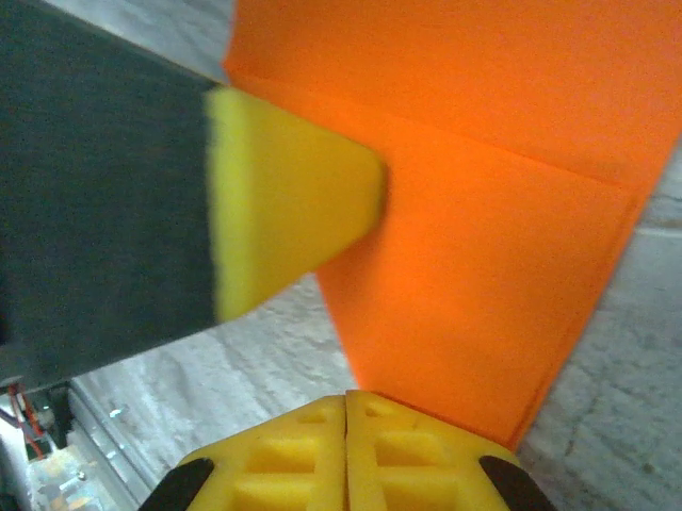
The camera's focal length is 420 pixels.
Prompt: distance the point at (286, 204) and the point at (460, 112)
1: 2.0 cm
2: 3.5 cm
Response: 2: 3.5 cm

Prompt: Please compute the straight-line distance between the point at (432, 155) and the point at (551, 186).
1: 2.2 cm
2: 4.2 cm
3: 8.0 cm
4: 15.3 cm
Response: 1: 2.2 cm

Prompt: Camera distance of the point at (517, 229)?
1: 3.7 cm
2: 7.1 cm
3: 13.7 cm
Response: 2: 7.1 cm

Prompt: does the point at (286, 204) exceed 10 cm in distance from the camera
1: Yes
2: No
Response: 2: No

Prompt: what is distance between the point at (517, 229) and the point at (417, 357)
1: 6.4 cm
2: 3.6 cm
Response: 2: 3.6 cm

